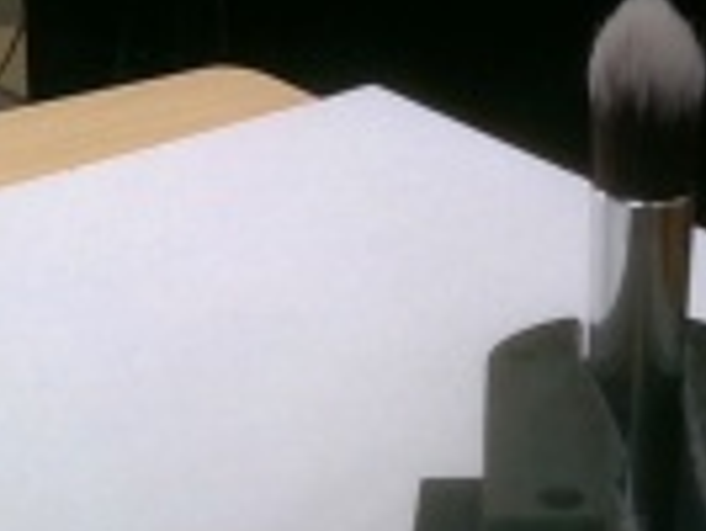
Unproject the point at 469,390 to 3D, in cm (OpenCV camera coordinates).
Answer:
(4.1, 4.4, 40.0)

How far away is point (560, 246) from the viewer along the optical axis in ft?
1.66

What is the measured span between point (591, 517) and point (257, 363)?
0.33 metres

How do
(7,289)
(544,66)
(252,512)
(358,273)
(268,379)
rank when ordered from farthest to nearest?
(544,66) → (358,273) → (7,289) → (268,379) → (252,512)

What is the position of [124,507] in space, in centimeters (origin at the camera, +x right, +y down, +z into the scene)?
(-6.2, 6.7, 32.7)

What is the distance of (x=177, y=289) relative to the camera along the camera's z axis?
43.4cm

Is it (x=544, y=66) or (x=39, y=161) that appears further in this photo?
(x=544, y=66)

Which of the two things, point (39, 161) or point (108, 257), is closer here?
point (108, 257)

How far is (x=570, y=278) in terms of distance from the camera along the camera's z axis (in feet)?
1.58

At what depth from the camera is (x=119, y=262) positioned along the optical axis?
0.44 meters

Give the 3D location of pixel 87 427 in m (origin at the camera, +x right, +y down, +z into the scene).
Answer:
(-0.078, 0.049, 0.355)

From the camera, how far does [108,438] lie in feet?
1.16

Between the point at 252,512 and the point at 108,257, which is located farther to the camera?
the point at 108,257

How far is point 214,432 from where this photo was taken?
1.183 feet

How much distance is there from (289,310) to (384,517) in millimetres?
115

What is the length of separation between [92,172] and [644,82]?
447 millimetres

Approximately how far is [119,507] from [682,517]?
10.26 inches

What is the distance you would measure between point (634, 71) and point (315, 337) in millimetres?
338

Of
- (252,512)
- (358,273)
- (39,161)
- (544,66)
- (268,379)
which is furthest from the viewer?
(544,66)

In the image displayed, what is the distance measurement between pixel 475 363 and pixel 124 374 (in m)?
0.12

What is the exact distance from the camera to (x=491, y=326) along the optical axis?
43.8cm

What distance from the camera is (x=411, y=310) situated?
0.44 m

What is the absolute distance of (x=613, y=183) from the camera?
8.5cm
